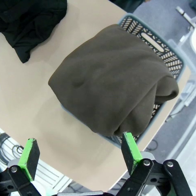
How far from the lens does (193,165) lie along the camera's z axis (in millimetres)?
1164

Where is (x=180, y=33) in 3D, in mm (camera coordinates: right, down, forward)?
(989, -763, 1458)

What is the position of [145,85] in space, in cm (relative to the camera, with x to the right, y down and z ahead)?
(7.7, -2.0, 23.2)

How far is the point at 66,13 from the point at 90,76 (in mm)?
328

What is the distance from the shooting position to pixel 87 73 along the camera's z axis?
0.864 ft

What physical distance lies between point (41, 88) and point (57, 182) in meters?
0.453

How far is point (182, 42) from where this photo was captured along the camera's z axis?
1326mm

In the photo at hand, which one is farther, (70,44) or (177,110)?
(177,110)

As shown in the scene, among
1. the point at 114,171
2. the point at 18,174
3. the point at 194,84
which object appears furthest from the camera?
the point at 194,84

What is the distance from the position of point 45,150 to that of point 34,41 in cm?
35.1

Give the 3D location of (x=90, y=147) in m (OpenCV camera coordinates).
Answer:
(-0.022, 0.163, 0.473)

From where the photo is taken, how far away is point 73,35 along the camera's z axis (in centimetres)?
45.4

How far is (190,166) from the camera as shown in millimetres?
1179

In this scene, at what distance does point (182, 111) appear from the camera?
57.70 inches

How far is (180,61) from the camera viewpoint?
379 mm

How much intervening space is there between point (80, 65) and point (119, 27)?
14.6 cm

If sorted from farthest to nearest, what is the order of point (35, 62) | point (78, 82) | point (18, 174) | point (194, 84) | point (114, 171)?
point (194, 84) → point (114, 171) → point (35, 62) → point (78, 82) → point (18, 174)

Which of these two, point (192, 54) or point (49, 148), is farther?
point (192, 54)

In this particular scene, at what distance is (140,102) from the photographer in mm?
231

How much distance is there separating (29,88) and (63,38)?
7.68 inches

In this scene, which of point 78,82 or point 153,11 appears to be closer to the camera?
point 78,82

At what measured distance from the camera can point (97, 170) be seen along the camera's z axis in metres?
0.479

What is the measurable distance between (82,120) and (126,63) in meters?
0.143
